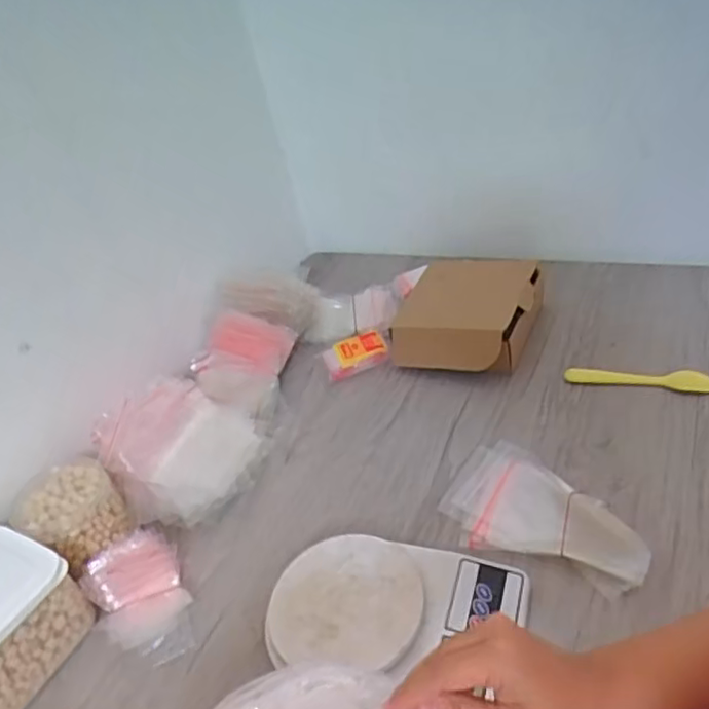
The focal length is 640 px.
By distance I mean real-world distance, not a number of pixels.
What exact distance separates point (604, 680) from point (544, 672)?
1.30 inches

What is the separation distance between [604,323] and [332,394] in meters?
0.355

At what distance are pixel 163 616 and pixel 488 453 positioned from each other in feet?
1.198

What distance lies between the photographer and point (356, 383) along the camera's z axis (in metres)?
0.825

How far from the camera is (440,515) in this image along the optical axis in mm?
627

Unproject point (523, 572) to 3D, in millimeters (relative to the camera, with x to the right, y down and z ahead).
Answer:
(150, 194, 566)

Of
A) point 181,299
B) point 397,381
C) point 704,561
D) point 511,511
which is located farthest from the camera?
point 181,299

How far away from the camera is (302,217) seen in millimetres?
1071

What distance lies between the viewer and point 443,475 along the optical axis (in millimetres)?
692

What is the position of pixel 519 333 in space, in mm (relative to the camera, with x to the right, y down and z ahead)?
(204, -26, 788)

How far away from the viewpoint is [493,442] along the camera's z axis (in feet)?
2.275

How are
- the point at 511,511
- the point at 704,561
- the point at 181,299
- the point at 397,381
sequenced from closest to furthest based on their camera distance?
the point at 704,561, the point at 511,511, the point at 397,381, the point at 181,299

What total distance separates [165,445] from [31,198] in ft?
1.454

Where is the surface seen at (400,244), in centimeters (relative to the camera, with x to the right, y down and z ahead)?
(7.8, -18.8, 108.1)

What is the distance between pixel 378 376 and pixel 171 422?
0.269m

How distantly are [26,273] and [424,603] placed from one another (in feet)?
2.380

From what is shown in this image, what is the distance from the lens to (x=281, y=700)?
366 millimetres

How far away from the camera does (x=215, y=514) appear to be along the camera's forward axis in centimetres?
68.9

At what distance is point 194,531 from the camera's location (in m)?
0.686

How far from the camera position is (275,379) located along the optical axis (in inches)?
32.86

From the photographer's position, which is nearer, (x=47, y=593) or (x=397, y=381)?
(x=47, y=593)

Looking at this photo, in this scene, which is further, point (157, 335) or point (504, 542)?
point (157, 335)

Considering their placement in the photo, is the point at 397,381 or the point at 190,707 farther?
the point at 397,381
